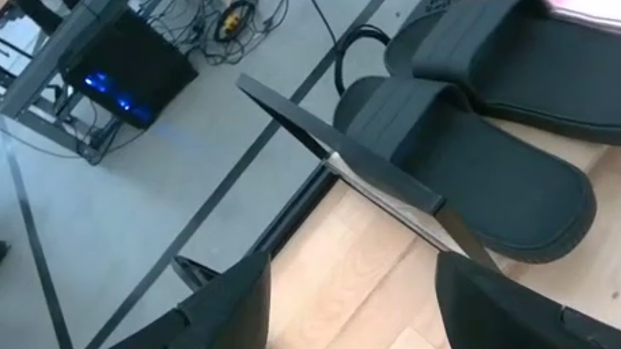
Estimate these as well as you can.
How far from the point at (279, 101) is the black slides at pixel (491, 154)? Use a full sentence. The direct distance between the black slides at pixel (491, 154) and the point at (279, 101) works out to 16 cm.
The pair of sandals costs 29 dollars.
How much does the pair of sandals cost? 29 dollars
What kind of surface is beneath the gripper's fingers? A light wooden surface
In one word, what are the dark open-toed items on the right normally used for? Walking
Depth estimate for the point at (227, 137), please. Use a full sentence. From the lens, the point at (227, 137) is about 211 cm away.
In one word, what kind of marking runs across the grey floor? Lines
